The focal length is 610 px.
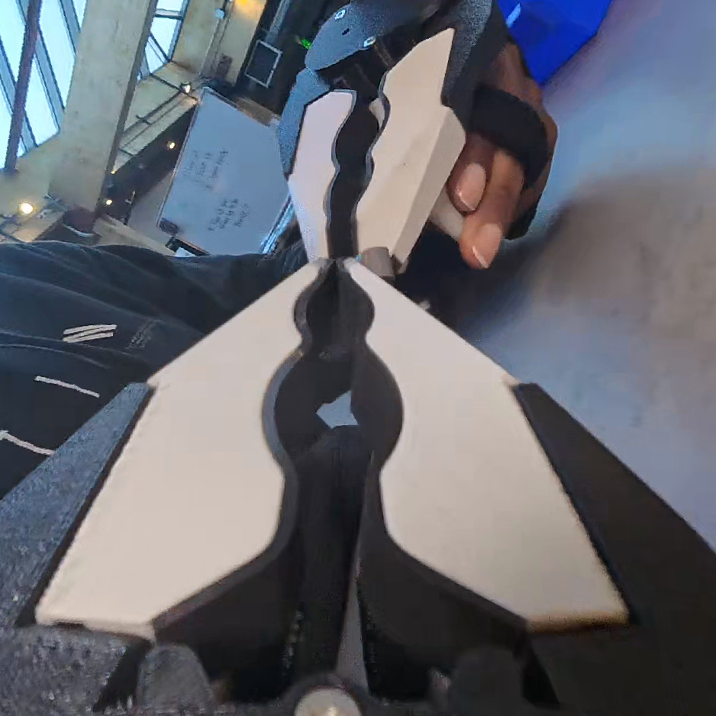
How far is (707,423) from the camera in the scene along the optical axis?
0.151 metres

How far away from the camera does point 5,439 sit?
11.02 inches

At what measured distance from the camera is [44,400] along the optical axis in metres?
0.303

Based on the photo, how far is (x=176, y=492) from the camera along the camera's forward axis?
0.077 meters

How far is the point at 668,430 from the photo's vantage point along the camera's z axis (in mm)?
161

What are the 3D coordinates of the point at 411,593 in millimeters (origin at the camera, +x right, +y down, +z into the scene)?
(6, 27, 72)

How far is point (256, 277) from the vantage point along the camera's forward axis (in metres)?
0.462

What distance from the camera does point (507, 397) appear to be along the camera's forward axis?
0.310 ft

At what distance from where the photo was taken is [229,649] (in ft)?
0.239

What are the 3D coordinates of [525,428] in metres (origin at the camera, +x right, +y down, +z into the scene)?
(0.023, 0.010, 0.089)

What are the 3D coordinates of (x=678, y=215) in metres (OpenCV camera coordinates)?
(0.104, -0.047, 0.204)

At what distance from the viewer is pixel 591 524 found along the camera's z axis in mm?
76
